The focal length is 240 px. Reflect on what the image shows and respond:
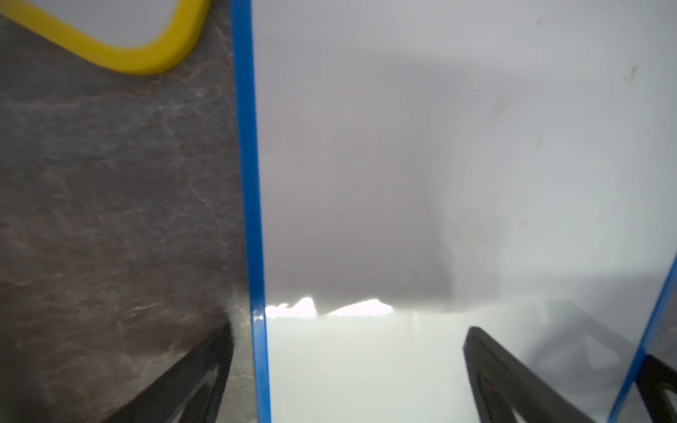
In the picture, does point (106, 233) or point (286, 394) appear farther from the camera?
point (286, 394)

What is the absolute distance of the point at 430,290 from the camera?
107mm

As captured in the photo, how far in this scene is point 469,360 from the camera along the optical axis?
93mm

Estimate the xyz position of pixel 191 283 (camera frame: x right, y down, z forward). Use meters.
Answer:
(-0.056, 0.027, 0.090)

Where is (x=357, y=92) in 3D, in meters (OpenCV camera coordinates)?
(0.006, -0.037, 0.080)

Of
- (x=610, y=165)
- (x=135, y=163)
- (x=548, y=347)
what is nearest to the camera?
(x=135, y=163)

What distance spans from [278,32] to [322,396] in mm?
141

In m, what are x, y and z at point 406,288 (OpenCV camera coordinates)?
(0.029, 0.033, 0.105)

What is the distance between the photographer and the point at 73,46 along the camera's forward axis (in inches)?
2.60

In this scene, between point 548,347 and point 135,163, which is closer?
point 135,163

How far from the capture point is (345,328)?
0.106 metres

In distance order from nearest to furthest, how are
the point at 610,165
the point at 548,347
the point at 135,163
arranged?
the point at 135,163 → the point at 610,165 → the point at 548,347

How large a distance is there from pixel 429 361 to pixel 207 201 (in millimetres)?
122

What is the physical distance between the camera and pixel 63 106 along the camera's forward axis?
0.231 ft

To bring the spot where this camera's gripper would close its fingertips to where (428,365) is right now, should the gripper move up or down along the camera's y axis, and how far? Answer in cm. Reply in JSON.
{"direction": "down", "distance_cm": 2.3}

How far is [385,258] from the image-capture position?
10.0 centimetres

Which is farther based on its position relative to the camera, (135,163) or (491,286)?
(491,286)

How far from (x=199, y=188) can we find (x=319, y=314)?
66mm

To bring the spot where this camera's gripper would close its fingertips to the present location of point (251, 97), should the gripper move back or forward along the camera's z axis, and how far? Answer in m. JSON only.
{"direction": "back", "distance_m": 0.018}

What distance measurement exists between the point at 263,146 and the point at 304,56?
1.18 inches

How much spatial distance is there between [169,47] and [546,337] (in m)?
0.202

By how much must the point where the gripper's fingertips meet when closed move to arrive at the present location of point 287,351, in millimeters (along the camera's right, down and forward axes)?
(-23, 9, 9)

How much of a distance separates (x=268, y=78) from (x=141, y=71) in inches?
1.43

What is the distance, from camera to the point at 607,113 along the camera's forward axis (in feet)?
0.309

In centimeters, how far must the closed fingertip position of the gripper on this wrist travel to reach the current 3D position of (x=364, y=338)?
1.8

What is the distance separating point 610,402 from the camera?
0.493 feet

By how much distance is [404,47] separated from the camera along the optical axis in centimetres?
7.8
